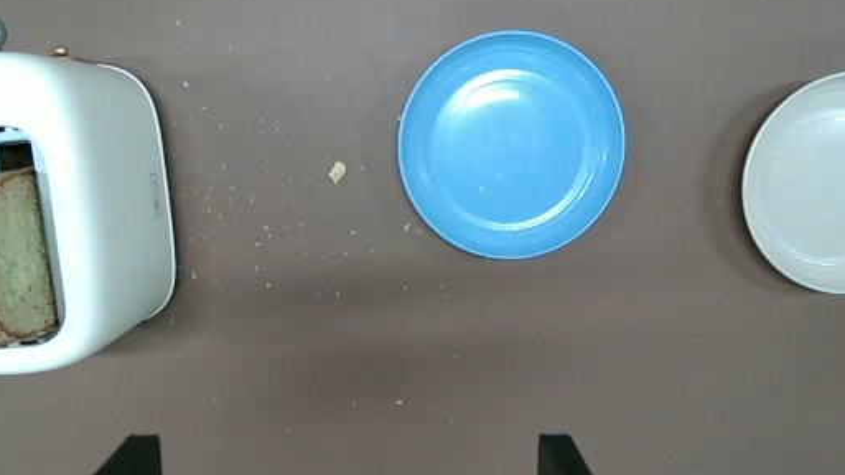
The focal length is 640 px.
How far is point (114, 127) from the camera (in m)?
0.482
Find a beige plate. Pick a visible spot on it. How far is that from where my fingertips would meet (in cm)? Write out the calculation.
Where the fingertips would meet: pixel (352, 448), depth ~ 16.4 cm
Beige plate: pixel (835, 183), depth ~ 57.1 cm
Forward = object depth - fingertip depth = 57.1 - 16.4 = 40.7 cm
Right of the fingertips ~ 41.1 cm
Down from the fingertips ~ -8.3 cm
Distance = sqrt(forward**2 + right**2 + down**2) = sqrt(40.7**2 + 41.1**2 + (-8.3)**2) = 58.4 cm
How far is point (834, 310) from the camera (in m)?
0.595
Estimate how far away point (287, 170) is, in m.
0.585
